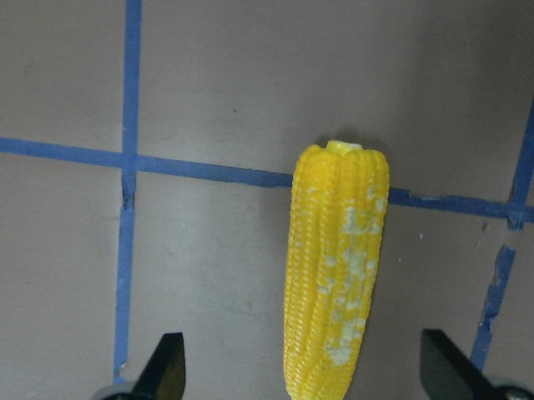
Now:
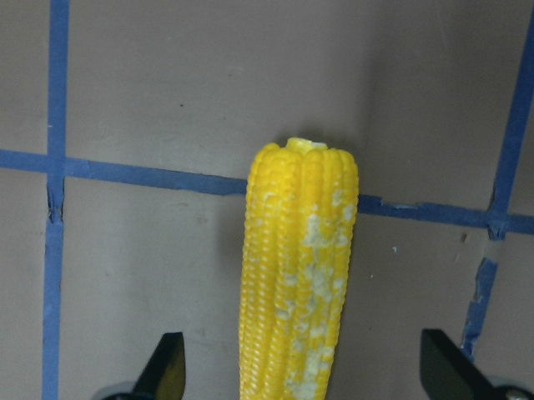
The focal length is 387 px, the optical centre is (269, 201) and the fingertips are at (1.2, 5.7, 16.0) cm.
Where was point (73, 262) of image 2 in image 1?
[142, 242]
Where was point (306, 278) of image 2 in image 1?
[343, 260]
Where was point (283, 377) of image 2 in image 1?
[322, 342]
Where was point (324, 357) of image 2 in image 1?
[358, 326]
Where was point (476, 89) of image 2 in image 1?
[497, 95]
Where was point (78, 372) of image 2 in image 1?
[145, 335]
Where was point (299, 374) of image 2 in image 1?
[336, 340]
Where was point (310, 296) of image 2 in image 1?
[347, 275]
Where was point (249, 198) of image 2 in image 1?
[295, 192]
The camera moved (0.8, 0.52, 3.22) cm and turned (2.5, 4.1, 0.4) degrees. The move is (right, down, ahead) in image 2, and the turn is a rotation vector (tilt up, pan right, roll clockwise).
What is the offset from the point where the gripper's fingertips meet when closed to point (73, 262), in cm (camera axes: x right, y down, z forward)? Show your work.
Same point in image 1: (142, 242)
Lens distortion: small
With the camera's turn undone = (142, 242) rotated by (-2.5, -4.1, -0.4) degrees = (110, 262)
Parallax in x = 110 - 73 = 37 px
Pixels from centre = 110 - 269 = -159 px
Depth = (focal length × move right - pixels from centre × move ahead) / parallax = (387 × 0.8 - (-159) × 3.22) / 37 = (309.6 - (-511.98)) / 37 = 821.58 / 37 = 22.2 cm
Right of the camera = (x - centre x) × depth / focal length = (73 - 269) × 22.2 / 387 = -11.2 cm
Down from the camera = (y - centre y) × depth / focal length = (262 - 201) × 22.2 / 387 = 3.5 cm
From the fingertips = (right, down, depth) - fingertips = (-11.2, 3.5, 22.2) - (1.2, 5.7, 16.0) = (-12.4, -2.2, 6.2) cm
Between the fingers? no
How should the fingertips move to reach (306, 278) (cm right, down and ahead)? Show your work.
Same point in image 1: (343, 260)
Lens distortion: small
With the camera's turn undone = (343, 260) rotated by (-2.5, -4.1, -0.4) degrees = (316, 276)
Parallax in x = 316 - 306 = 10 px
Pixels from centre = 316 - 269 = 47 px
Depth = (focal length × move right - pixels from centre × move ahead) / parallax = (387 × 0.8 - 47 × 3.22) / 10 = (309.6 - 151.34) / 10 = 158.26 / 10 = 15.8 cm
Right of the camera = (x - centre x) × depth / focal length = (306 - 269) × 15.8 / 387 = 1.5 cm
Down from the camera = (y - centre y) × depth / focal length = (278 - 201) × 15.8 / 387 = 3.1 cm
From the fingertips = (right, down, depth) - fingertips = (1.5, 3.1, 15.8) - (1.2, 5.7, 16.0) = (0.3, -2.6, -0.2) cm
Between the fingers? no
